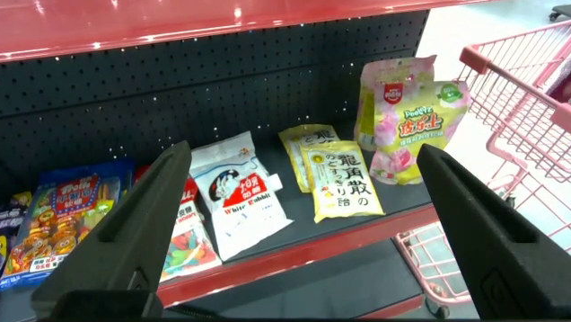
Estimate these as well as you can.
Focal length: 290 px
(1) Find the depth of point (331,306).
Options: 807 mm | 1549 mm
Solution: 807 mm
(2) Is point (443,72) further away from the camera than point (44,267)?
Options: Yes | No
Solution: Yes
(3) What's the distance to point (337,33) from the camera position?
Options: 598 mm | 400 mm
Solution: 598 mm
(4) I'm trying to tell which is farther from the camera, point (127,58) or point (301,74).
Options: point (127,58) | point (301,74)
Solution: point (301,74)
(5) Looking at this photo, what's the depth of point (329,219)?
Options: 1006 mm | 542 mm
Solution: 542 mm
